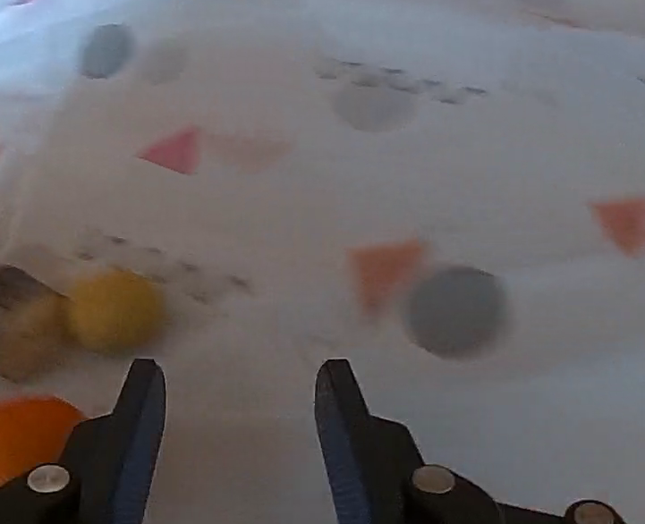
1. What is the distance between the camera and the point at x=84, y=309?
15.1 centimetres
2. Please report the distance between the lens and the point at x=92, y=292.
15.2 centimetres
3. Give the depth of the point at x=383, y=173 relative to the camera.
18.6 centimetres
